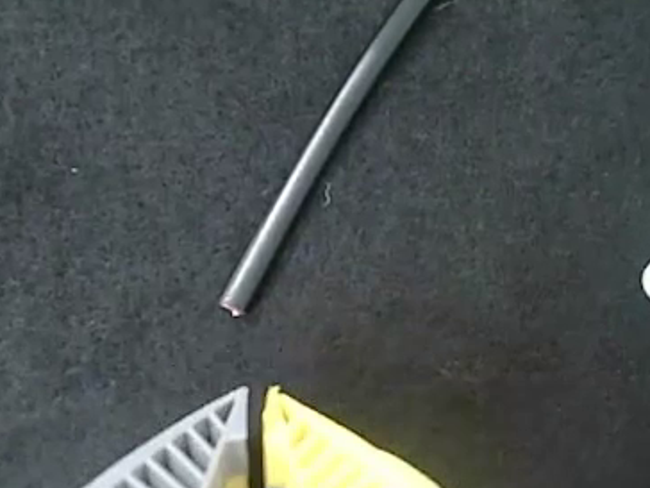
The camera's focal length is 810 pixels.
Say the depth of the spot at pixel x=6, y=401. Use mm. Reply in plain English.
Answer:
Maybe 138 millimeters.
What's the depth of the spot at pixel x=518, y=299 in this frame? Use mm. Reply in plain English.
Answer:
The spot at pixel x=518, y=299 sits about 139 millimeters away.
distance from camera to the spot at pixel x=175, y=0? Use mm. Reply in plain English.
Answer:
Around 150 millimeters.
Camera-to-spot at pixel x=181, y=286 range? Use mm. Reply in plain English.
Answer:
140 millimeters.
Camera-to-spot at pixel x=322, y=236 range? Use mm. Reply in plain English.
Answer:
Roughly 141 millimeters.
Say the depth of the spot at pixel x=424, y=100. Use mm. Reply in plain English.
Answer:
The camera is 145 millimeters from the spot at pixel x=424, y=100.
